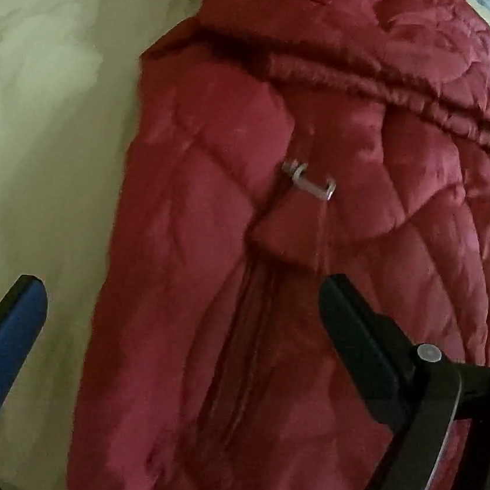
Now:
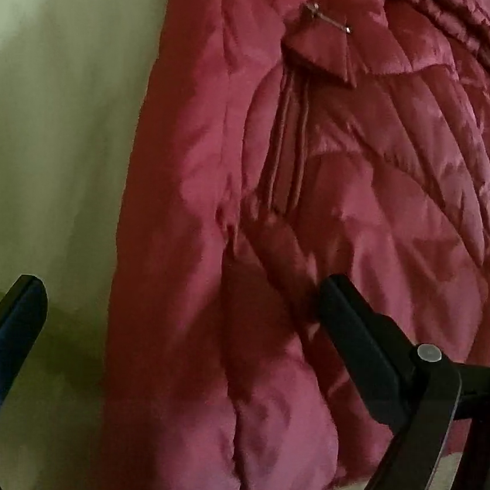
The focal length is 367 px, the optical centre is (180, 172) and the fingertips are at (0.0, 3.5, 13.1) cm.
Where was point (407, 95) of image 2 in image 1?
[392, 264]
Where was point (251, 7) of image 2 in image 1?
[209, 199]
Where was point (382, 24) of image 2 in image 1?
[375, 161]
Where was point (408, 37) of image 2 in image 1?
[404, 170]
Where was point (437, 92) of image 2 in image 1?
[431, 239]
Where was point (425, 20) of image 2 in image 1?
[429, 130]
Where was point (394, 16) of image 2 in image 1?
[391, 142]
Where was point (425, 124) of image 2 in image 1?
[409, 295]
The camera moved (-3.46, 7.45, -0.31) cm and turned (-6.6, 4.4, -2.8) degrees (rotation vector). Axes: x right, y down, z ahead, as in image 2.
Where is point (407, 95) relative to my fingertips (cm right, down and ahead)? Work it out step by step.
In image 1: (392, 264)
Lens distortion: too large to triangulate
Depth ≈ 17.3 cm
Right of the camera ≈ 12.7 cm
Down from the camera ≈ -4.3 cm
From the fingertips = (right, down, depth) - fingertips = (12.7, -4.3, 17.3) - (0.0, 3.5, 13.1) = (12.7, -7.8, 4.2) cm
Between the fingers? no
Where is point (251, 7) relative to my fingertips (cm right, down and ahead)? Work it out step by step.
In image 1: (209, 199)
Lens distortion: too large to triangulate
Depth ≈ 16.2 cm
Right of the camera ≈ 3.4 cm
Down from the camera ≈ -8.0 cm
From the fingertips = (right, down, depth) - fingertips = (3.4, -8.0, 16.2) - (0.0, 3.5, 13.1) = (3.4, -11.5, 3.1) cm
Between the fingers? no
